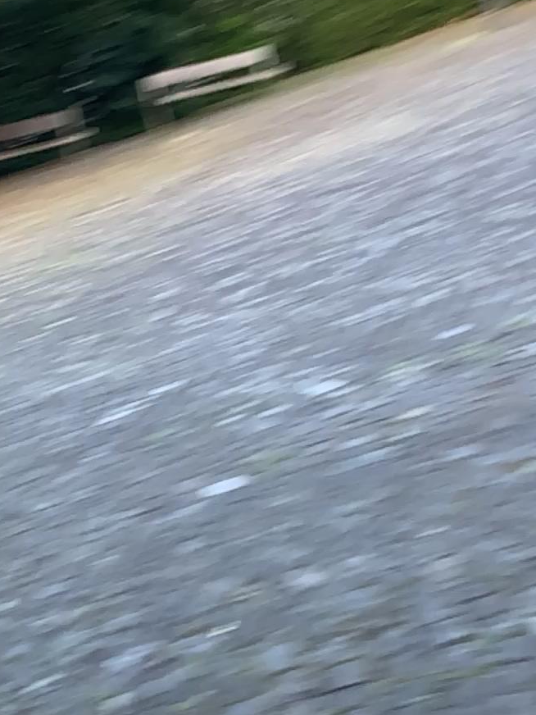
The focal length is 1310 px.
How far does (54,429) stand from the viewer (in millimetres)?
4978

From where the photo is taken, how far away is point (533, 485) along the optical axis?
3.28 m

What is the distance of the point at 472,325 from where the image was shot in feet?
15.3

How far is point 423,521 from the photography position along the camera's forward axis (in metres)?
3.28

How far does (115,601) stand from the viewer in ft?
11.0

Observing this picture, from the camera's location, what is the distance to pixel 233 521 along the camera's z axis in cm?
364

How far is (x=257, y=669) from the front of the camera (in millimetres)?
2824

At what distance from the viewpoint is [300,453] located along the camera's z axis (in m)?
3.98

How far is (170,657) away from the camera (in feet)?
9.79
